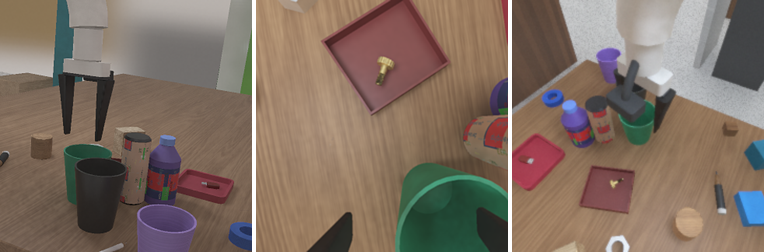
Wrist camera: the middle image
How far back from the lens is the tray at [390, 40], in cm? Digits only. 20.9
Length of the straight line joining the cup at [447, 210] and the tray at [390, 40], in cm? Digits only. 21.0
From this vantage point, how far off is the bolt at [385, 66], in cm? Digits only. 19.6
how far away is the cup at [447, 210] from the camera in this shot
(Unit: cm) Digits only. 20.3
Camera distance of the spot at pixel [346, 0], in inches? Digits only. 8.3
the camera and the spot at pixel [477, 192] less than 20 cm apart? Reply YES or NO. YES
